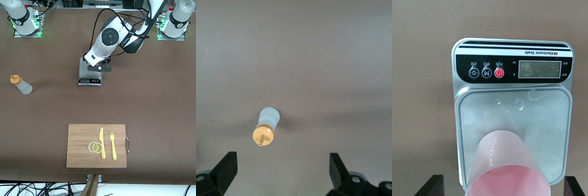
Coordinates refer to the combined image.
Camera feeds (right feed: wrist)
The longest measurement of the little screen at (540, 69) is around 55mm.
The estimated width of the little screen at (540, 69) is 21mm.
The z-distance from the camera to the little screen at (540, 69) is 256mm.
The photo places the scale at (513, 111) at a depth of 251mm.
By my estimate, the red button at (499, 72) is 245mm from the camera.
